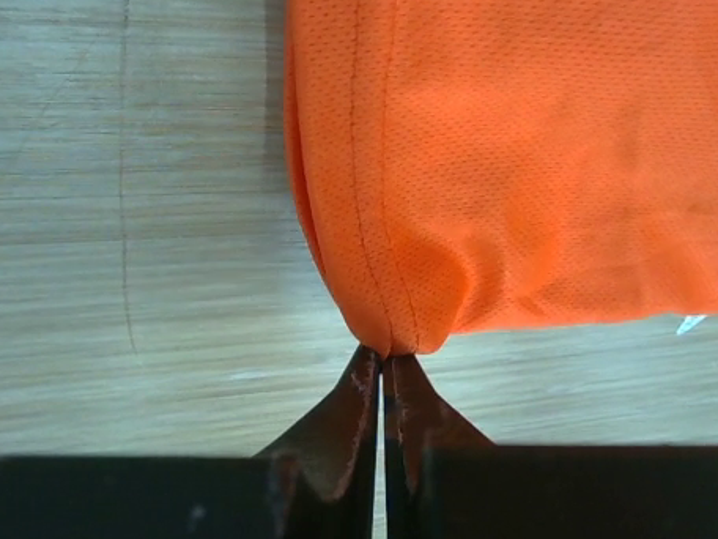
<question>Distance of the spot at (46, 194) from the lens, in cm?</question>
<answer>12.2 centimetres</answer>
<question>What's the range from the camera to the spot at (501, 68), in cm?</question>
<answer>11.9 centimetres</answer>
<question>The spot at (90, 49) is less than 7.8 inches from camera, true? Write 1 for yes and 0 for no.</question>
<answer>1</answer>
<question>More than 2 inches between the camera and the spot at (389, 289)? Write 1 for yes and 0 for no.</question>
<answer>1</answer>
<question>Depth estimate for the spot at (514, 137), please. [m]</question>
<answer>0.131 metres</answer>
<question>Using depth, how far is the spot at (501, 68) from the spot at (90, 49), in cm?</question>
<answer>7.4 centimetres</answer>
